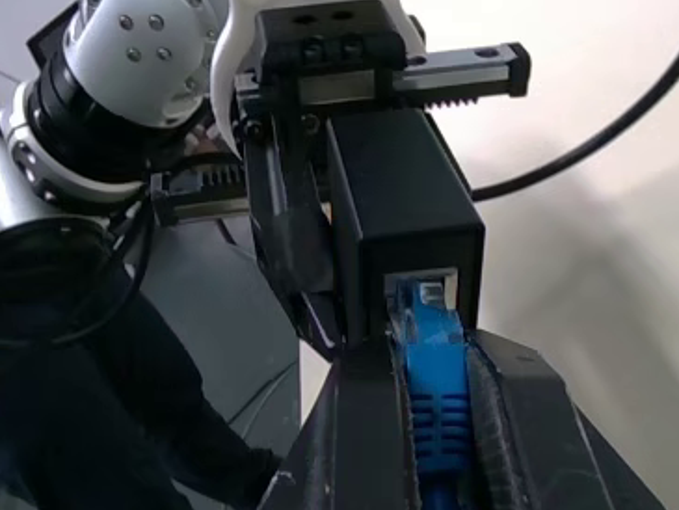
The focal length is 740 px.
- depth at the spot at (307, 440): 7 cm.
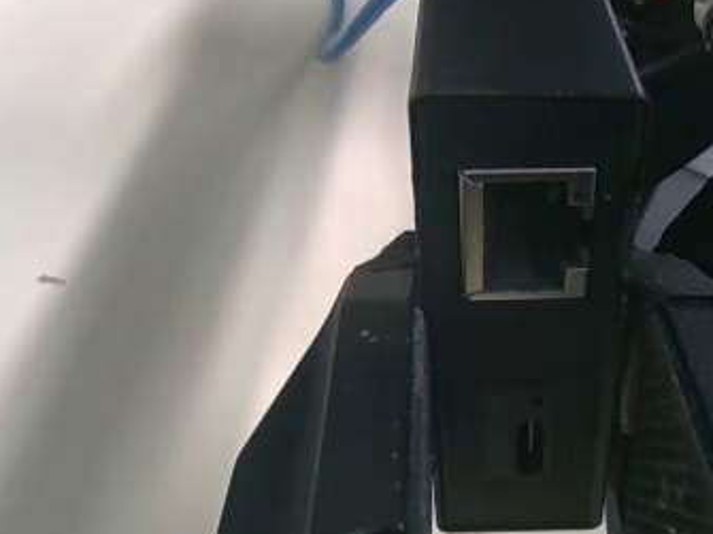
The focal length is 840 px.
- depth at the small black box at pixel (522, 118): 7 cm.
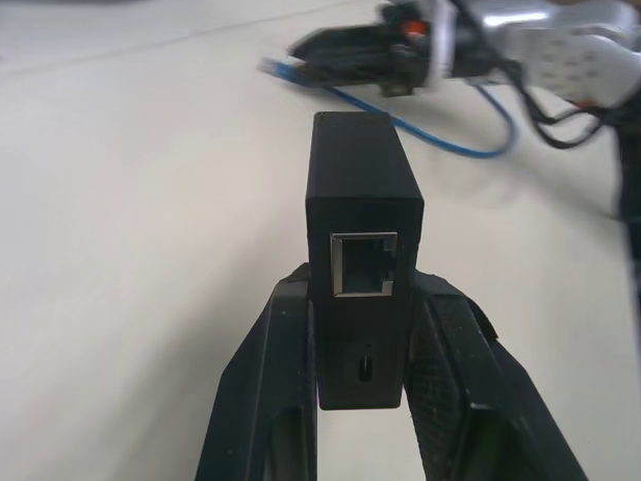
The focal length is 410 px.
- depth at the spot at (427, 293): 8 cm.
